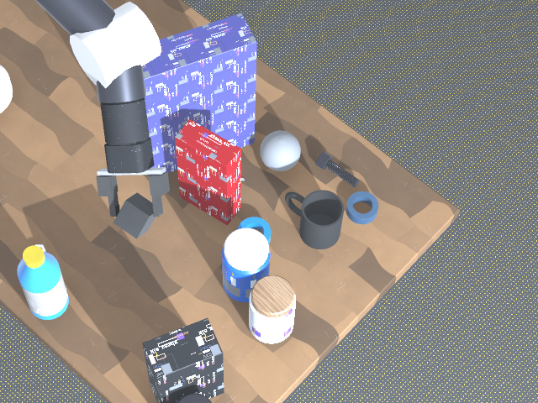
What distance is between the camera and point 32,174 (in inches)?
76.64

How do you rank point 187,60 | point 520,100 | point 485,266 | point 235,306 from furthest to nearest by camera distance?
point 520,100 → point 485,266 → point 235,306 → point 187,60

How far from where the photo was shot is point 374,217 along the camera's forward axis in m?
1.912

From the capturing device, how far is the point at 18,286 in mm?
1848

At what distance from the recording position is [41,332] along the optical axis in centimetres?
181.2

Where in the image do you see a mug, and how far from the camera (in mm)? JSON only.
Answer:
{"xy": [318, 217], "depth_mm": 1915}

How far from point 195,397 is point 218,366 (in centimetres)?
5.4

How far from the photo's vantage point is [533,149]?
303.8 cm

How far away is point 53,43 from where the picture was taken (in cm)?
207.6

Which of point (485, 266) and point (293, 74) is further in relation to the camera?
point (293, 74)

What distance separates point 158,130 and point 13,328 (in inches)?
43.40

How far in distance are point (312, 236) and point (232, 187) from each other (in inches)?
5.89

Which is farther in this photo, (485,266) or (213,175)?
(485,266)

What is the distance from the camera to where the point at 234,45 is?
5.694 ft

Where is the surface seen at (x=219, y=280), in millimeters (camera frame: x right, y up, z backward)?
(-77, -125, -1861)

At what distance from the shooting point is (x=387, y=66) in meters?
3.153

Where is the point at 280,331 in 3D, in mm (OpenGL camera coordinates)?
(17, -194, -1769)

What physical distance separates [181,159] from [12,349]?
110.7cm
